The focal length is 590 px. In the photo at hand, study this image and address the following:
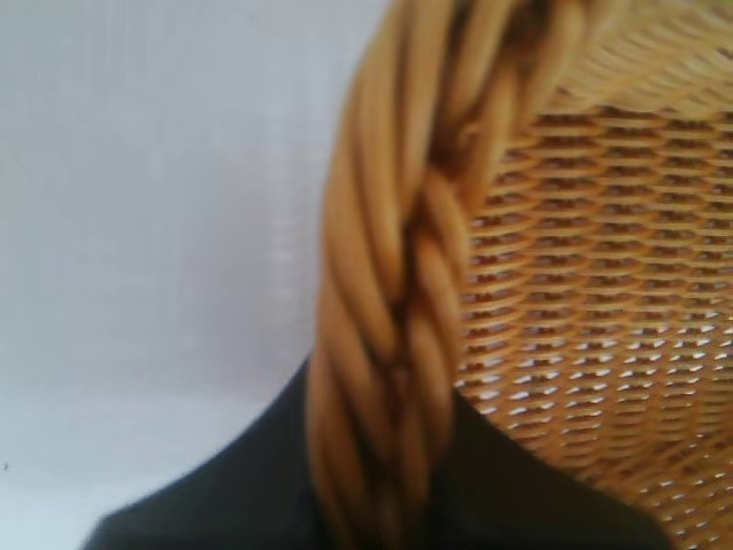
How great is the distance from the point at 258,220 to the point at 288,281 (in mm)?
23

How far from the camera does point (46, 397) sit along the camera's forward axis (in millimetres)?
178

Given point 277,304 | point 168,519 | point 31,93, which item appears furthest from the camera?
point 277,304

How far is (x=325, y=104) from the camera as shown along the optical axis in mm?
177

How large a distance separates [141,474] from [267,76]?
0.444 ft

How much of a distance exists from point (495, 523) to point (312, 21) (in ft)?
0.484

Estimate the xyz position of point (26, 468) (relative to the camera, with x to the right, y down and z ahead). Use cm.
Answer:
(-10.6, 6.4, 18.3)

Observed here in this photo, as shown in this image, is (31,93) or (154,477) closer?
(31,93)

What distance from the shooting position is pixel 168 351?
186mm

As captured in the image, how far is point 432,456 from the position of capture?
76mm

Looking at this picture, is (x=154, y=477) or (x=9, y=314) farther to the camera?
(x=154, y=477)

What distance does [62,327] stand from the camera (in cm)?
17.2

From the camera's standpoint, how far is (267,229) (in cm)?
18.3

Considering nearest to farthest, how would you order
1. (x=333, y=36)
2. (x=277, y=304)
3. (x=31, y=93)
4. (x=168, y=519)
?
(x=168, y=519) < (x=31, y=93) < (x=333, y=36) < (x=277, y=304)

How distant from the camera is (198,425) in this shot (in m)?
0.199

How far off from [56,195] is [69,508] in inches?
4.09

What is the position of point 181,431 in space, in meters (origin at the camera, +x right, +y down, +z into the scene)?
(-0.064, 0.057, 0.197)

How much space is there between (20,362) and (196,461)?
0.214 ft

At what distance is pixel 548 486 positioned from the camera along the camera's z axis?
0.066 meters

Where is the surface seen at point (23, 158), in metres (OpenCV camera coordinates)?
(-0.091, -0.026, 0.155)

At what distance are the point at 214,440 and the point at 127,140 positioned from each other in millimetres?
104

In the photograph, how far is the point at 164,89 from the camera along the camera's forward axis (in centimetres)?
16.1
